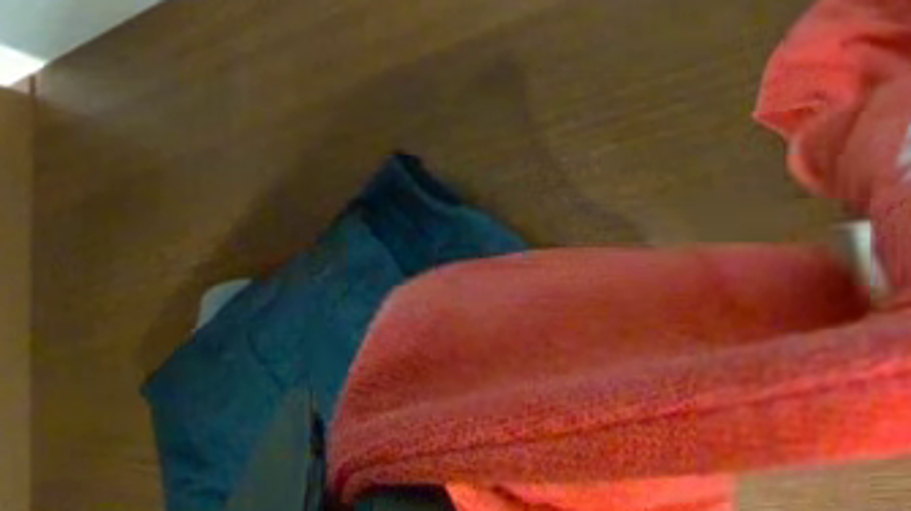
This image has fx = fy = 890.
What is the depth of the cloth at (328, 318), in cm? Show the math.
True size: about 24.5 cm
Edges: (164, 477), (455, 196)
Apparent size = sqrt((455 - 164)^2 + (477 - 196)^2) = 405 px
Distance from the camera = focal length * true size / apparent size = 890 * 24.5 / 405 = 53.8 cm
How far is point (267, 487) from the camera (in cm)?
7.2
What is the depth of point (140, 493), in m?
0.645
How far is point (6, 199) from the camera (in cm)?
78.7
